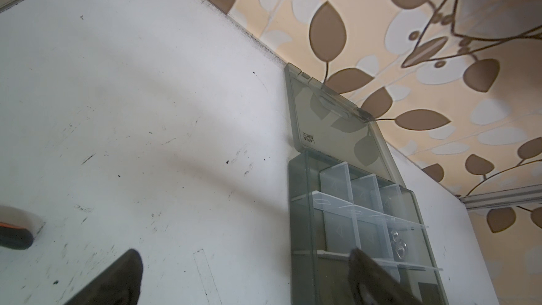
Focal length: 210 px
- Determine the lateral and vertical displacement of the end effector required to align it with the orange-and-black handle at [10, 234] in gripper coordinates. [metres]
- Left: 0.172m, down: 0.036m
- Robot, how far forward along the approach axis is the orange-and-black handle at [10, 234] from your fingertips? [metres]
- 0.044m
